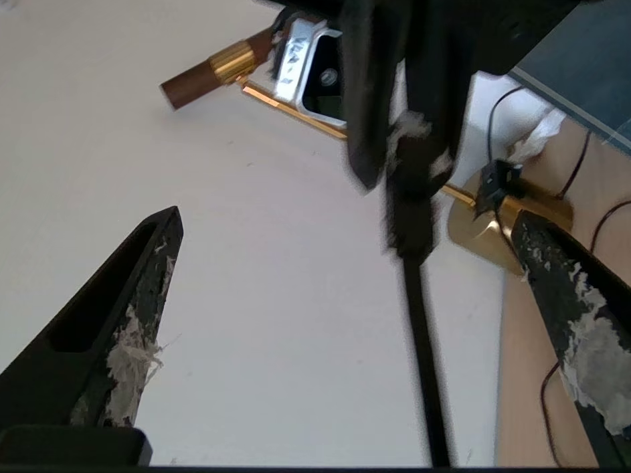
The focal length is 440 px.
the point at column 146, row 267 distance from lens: 9.7 cm.
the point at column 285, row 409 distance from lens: 42.8 cm.
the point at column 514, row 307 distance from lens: 55.9 cm.
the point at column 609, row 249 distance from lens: 46.0 cm.
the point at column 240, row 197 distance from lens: 51.8 cm.
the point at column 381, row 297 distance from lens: 52.5 cm.
